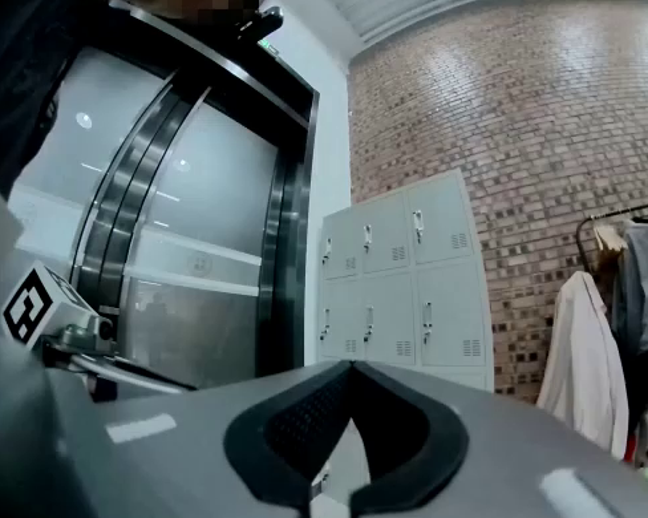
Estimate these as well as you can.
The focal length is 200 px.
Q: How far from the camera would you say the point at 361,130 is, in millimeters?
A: 1896 mm.
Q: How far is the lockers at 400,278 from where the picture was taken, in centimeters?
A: 88 cm.
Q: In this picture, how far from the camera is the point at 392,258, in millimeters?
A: 936 mm.
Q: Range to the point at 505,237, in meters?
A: 0.88 m.
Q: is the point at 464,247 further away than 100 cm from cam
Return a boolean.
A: False
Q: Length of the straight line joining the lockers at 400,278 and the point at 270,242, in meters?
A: 0.85 m.
